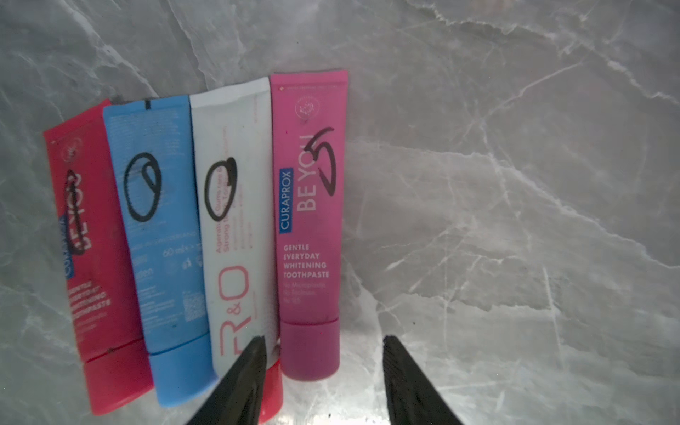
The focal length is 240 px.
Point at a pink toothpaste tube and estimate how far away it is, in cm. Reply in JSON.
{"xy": [308, 96], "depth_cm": 13.3}
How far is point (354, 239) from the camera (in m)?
0.14
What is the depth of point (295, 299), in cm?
10.7
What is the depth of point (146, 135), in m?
0.13
